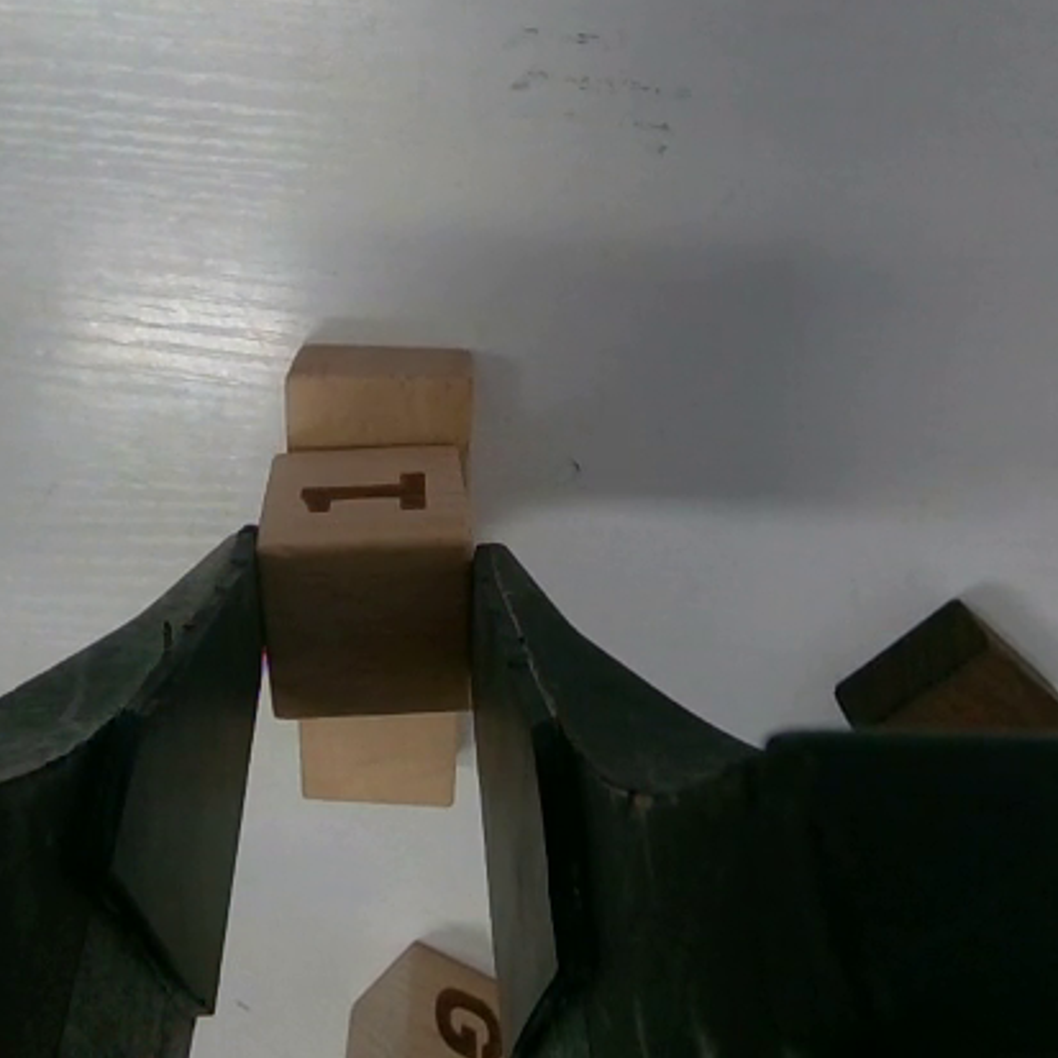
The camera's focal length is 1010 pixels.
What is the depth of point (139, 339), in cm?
17.3
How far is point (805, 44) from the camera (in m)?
0.148
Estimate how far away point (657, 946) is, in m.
0.052
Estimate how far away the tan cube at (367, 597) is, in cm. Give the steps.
Actual size ≈ 3.9 cm
Endpoints: (362, 451), (372, 712)
Size in the image = sqrt((372 - 362)^2 + (712 - 451)^2) = 261 px
Distance = focal length * actual size / size in the image = 1010 * 3.9 / 261 = 15.1 cm
